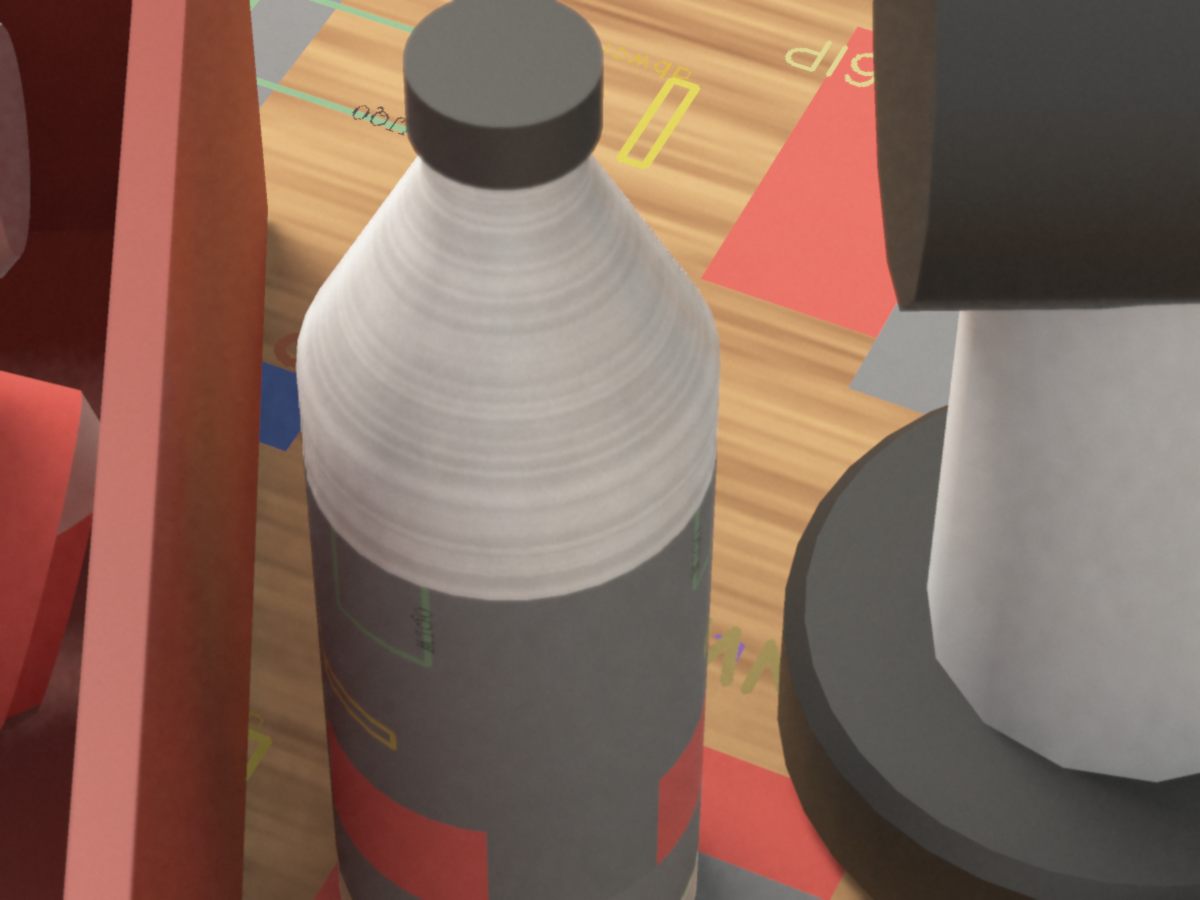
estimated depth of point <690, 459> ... 58.1 centimeters
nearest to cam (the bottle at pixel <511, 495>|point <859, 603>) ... The bottle at pixel <511, 495>
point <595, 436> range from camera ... 56.4 centimeters
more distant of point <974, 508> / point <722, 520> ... Point <722, 520>
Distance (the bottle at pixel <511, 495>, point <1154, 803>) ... 16.7 centimeters
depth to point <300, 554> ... 75.3 centimeters
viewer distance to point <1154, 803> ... 66.9 centimeters
